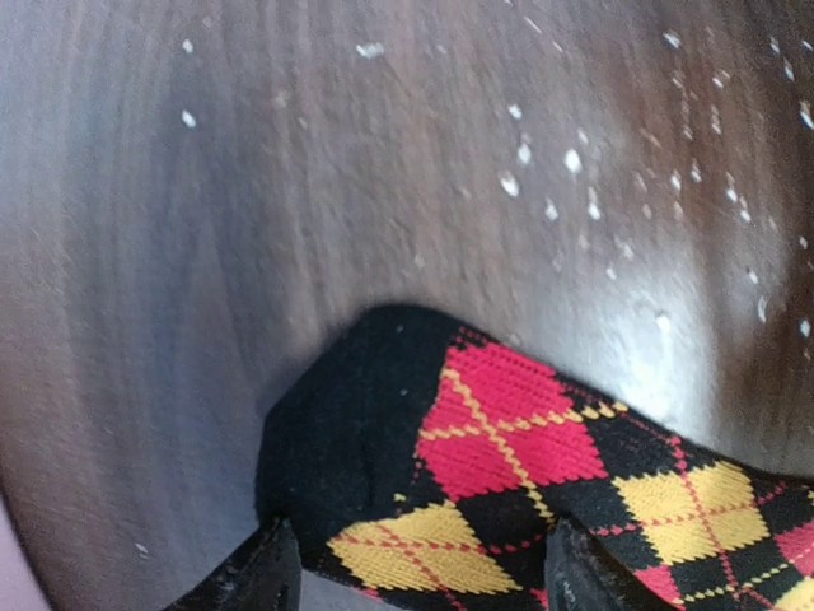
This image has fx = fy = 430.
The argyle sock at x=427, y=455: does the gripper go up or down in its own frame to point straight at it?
Up.

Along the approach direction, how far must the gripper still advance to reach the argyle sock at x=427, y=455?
0.3in.

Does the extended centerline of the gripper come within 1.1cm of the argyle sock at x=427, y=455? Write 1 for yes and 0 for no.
0

